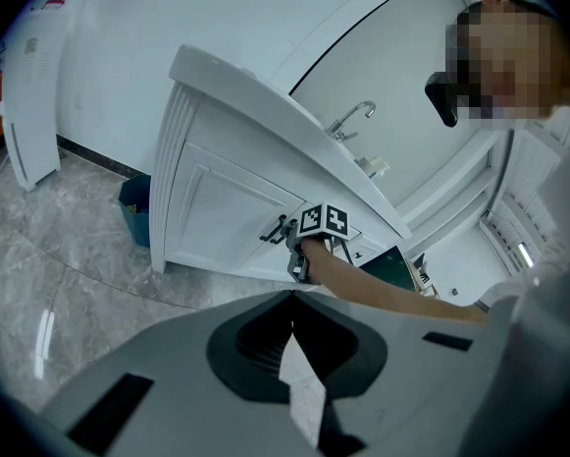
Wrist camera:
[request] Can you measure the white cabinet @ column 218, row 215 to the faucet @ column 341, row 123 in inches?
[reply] That's roughly 25.9 inches.
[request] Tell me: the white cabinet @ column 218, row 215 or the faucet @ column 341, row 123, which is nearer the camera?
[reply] It looks like the white cabinet is nearer.
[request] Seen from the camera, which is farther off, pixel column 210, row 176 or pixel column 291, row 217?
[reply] The farther one is pixel column 291, row 217.
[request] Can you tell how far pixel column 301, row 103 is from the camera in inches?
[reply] Estimated at 24.8 inches.
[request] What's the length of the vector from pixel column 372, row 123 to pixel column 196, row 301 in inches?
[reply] Approximately 55.5 inches.
